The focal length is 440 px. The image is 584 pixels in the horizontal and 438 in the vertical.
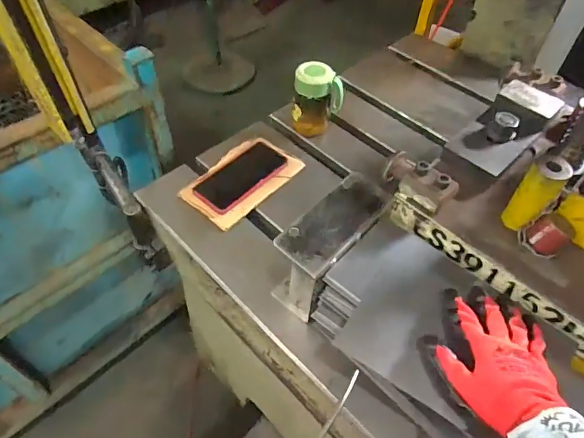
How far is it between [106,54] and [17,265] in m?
0.54

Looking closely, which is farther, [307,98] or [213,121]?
[213,121]

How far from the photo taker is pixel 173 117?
2.00m

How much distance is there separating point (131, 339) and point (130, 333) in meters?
0.02

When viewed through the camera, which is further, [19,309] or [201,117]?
[201,117]

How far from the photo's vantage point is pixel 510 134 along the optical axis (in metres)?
0.62

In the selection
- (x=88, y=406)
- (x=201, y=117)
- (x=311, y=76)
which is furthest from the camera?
(x=201, y=117)

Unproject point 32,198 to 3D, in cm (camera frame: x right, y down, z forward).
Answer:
(-57.0, -4.5, 97.0)

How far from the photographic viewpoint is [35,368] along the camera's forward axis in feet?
4.18

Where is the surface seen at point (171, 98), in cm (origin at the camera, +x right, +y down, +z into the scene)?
(-52.8, -52.9, 193.6)

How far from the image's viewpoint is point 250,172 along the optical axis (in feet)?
3.40

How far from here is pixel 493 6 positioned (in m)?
0.98

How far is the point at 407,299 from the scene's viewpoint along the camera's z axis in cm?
49.6

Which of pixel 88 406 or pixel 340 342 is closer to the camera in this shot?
pixel 340 342

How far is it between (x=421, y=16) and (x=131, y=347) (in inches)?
54.50

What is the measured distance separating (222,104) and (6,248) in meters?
1.51

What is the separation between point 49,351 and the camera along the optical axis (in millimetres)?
1281

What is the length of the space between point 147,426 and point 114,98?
1148 mm

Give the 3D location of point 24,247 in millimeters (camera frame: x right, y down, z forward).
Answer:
(-620, 65, 1025)

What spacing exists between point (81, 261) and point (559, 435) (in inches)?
44.23

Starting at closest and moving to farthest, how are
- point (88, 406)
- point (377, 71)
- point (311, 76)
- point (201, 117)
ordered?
point (311, 76) < point (377, 71) < point (88, 406) < point (201, 117)

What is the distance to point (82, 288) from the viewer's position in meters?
1.21

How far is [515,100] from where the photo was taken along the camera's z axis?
633 millimetres
